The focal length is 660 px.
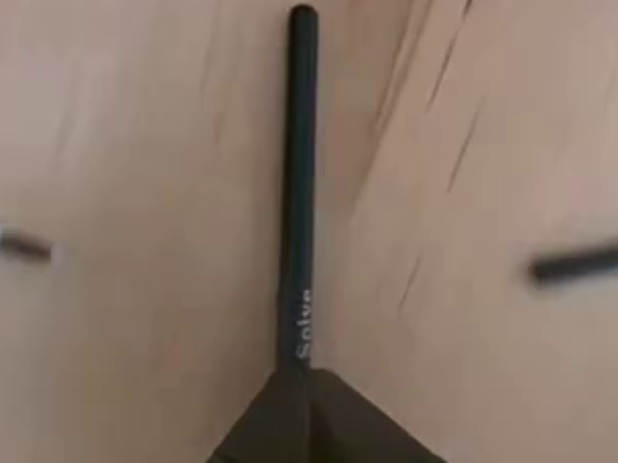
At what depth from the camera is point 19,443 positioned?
9.8 cm

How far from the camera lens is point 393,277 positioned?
0.381 ft

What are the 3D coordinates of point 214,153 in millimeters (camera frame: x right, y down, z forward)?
(-16, -12, 106)

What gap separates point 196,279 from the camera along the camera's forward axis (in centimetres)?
10.6

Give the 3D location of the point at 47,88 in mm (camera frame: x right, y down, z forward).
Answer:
(-40, -22, 99)

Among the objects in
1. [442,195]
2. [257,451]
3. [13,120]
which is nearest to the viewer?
[257,451]

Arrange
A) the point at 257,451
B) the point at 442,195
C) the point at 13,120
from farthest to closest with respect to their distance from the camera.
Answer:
the point at 442,195 > the point at 13,120 > the point at 257,451

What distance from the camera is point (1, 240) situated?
97 millimetres

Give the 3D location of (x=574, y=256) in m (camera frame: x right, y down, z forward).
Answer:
(0.048, 0.005, 0.126)

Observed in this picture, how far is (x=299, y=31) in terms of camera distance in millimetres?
109

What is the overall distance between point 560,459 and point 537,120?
64 millimetres

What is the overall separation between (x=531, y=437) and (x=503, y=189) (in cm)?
4.7

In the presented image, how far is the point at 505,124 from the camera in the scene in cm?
12.1

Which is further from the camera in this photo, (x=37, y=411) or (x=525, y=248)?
(x=525, y=248)

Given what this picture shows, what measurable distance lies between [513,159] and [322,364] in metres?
0.050

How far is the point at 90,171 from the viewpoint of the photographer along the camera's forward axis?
0.331ft

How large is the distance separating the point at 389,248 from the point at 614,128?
1.91 inches

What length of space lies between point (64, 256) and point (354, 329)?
0.050 meters

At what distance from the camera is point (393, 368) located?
11.7cm

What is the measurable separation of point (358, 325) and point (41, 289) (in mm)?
53

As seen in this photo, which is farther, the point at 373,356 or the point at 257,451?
the point at 373,356

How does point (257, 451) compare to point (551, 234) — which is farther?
point (551, 234)

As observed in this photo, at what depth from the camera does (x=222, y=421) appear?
0.108 metres
